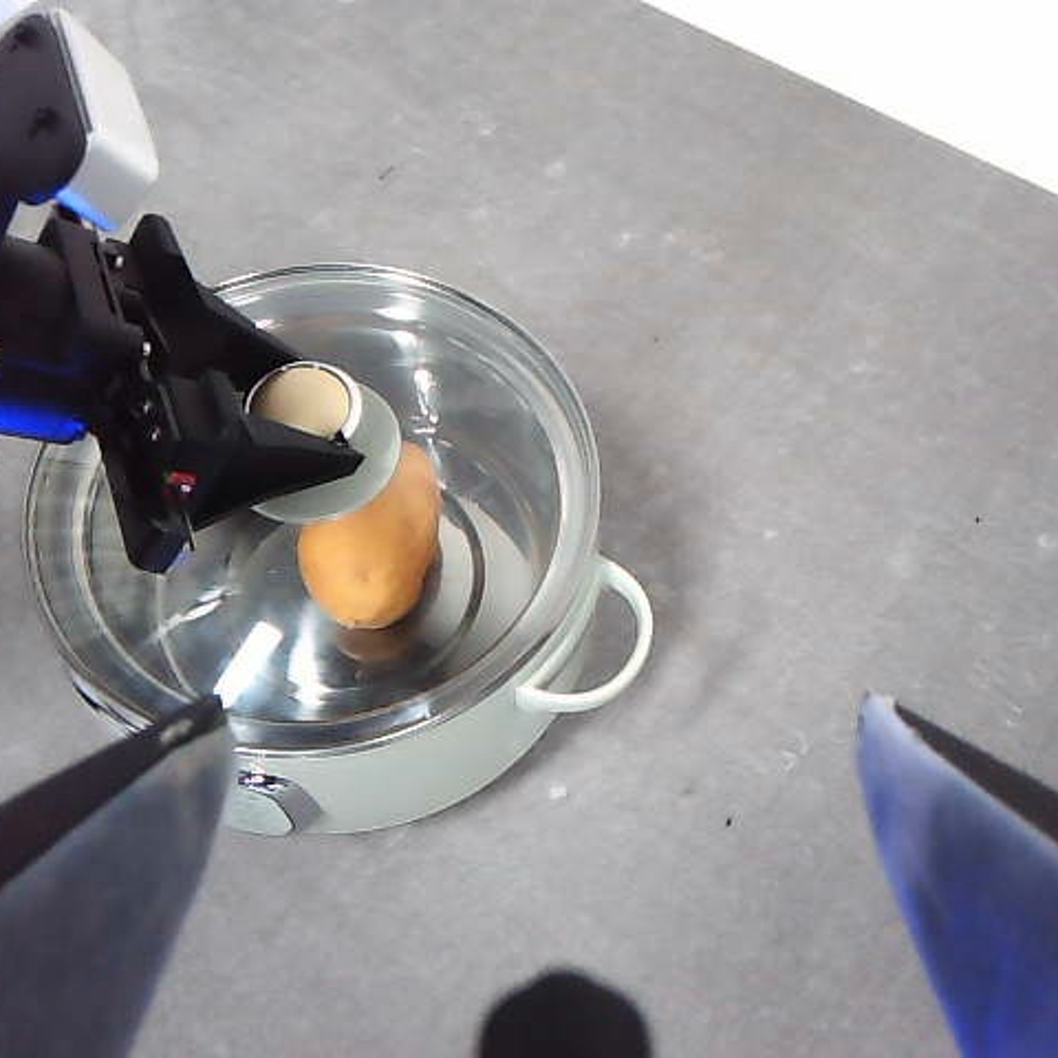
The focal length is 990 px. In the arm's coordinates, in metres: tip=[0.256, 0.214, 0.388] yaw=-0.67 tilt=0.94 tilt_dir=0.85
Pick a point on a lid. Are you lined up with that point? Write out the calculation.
Lid: pixel (230, 622)
Going straight down, the gripper lands at: (479, 1028)
Error right in the image ≈ -0.134 m
Error up in the image ≈ 0.174 m
Image right, in the arm's axes = (cos(yaw), sin(yaw)) = (cos(-0.67), sin(-0.67)) = (0.784, -0.621)
Image up, in the arm's axes = (-sin(yaw), cos(yaw)) = (0.621, 0.784)
Move = error right * image right + error up * image up = -0.134 * (0.784, -0.621) + 0.174 * (0.621, 0.784) = (0.003, 0.220) m
New position = tip + move = (0.256, 0.214) + (0.003, 0.220) = (0.259, 0.434) m
Distance to move = sqrt(0.003^2 + 0.220^2) = 0.220 m
Lined up (within 0.02 m)? 0.220 >= 0.02, so no
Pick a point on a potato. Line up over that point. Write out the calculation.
Potato: pixel (362, 560)
Going straight down, the gripper lands at: (479, 1028)
Error right in the image ≈ -0.064 m
Error up in the image ≈ 0.176 m
Image right, in the arm's axes = (cos(yaw), sin(yaw)) = (cos(-0.67), sin(-0.67)) = (0.784, -0.621)
Image up, in the arm's axes = (-sin(yaw), cos(yaw)) = (0.621, 0.784)
Move = error right * image right + error up * image up = -0.064 * (0.784, -0.621) + 0.176 * (0.621, 0.784) = (0.059, 0.178) m
New position = tip + move = (0.256, 0.214) + (0.059, 0.178) = (0.315, 0.392) m
Distance to move = sqrt(0.059^2 + 0.178^2) = 0.188 m
Lined up before the move (within 0.02 m)? 0.188 >= 0.02, so no
